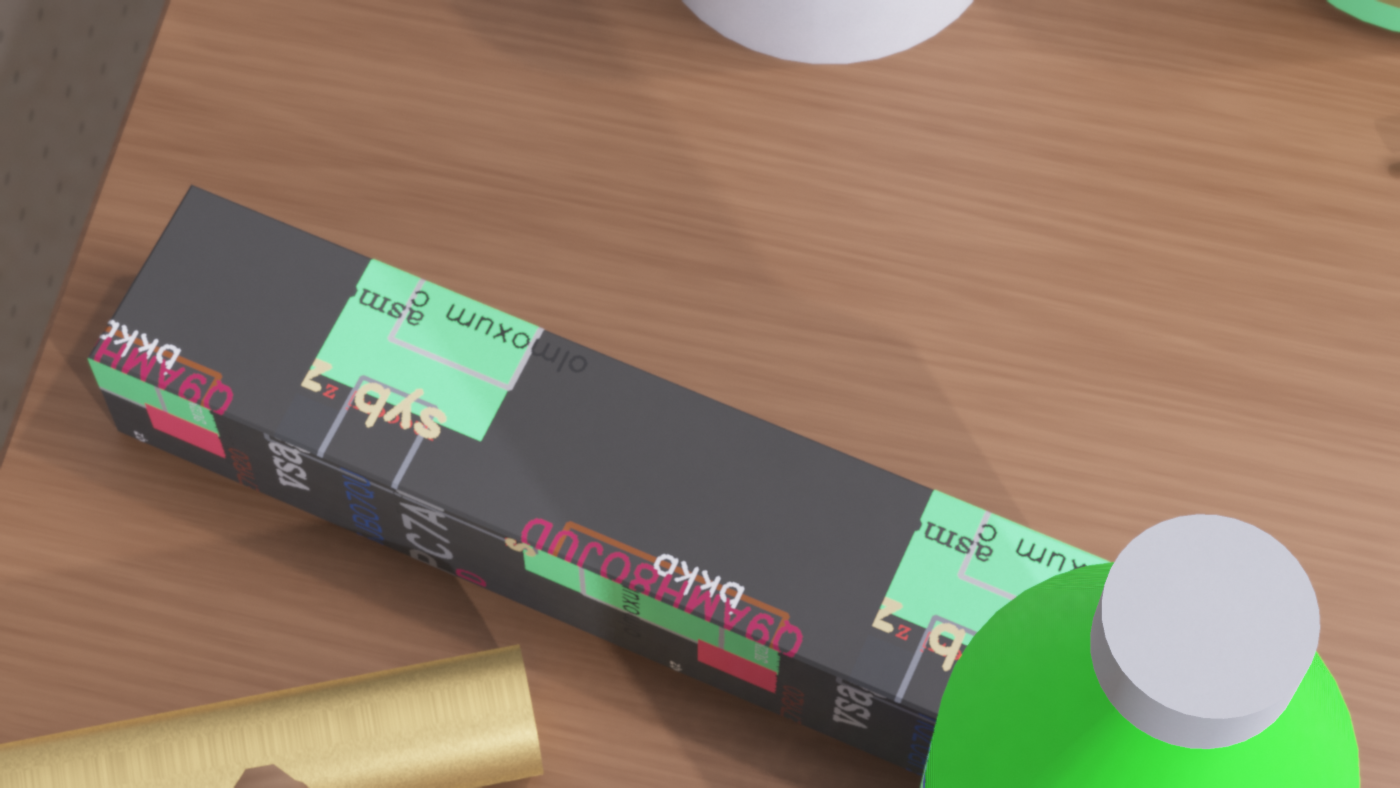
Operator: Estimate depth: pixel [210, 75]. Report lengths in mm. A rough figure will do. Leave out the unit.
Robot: 689
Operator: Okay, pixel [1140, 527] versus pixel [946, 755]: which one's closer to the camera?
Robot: pixel [946, 755]
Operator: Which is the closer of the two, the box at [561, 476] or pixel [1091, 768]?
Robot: pixel [1091, 768]
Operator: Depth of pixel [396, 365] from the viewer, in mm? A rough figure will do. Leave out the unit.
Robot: 616
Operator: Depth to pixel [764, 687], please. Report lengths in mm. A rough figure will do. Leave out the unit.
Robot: 613
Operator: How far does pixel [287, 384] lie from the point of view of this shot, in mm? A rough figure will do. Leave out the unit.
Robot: 614
